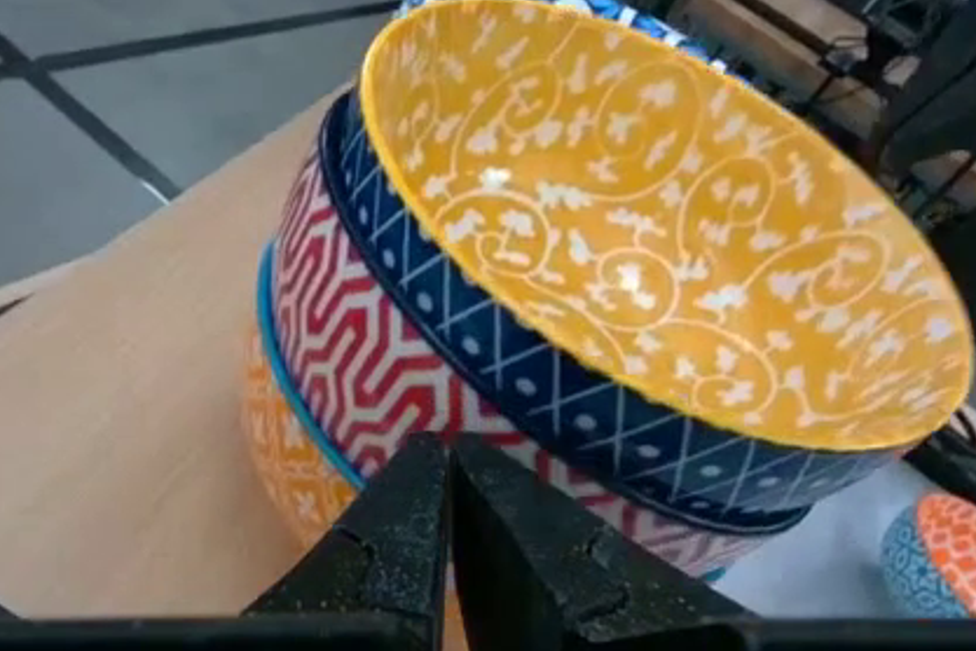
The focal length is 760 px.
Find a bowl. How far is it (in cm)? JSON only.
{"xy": [675, 282], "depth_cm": 19.1}
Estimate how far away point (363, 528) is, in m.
0.075
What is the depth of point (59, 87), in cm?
182.7
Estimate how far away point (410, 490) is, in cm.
8.5
